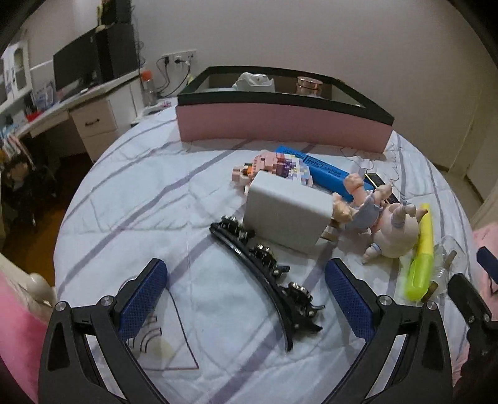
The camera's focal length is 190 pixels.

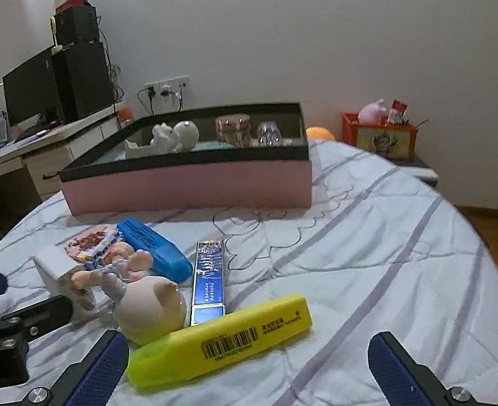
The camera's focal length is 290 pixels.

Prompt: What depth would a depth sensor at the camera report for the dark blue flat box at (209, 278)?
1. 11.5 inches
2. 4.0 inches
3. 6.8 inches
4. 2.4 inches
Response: 3

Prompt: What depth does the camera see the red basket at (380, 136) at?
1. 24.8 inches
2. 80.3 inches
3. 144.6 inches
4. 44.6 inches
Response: 4

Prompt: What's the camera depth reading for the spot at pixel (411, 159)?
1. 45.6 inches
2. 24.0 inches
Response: 1

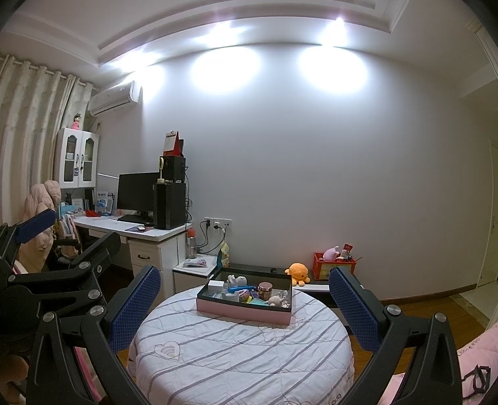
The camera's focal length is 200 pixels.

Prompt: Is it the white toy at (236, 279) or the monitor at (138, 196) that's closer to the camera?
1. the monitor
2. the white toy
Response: 2

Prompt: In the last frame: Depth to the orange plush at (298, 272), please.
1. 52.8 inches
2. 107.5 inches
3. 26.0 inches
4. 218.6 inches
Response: 1

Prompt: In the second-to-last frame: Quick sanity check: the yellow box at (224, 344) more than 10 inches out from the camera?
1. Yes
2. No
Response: 2

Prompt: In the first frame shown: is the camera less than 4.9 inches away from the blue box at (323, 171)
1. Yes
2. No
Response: 2

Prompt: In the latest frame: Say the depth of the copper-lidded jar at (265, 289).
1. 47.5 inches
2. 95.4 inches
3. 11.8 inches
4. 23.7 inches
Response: 4

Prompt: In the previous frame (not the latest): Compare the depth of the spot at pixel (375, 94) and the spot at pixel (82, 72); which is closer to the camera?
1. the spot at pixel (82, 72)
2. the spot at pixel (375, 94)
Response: 1

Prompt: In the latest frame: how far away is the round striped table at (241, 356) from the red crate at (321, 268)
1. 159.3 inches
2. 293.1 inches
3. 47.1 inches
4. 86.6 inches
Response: 3

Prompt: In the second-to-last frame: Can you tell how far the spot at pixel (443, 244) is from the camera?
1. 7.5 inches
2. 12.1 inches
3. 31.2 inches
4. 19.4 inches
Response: 1

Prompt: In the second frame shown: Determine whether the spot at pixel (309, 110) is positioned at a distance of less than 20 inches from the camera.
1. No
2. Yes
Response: 1

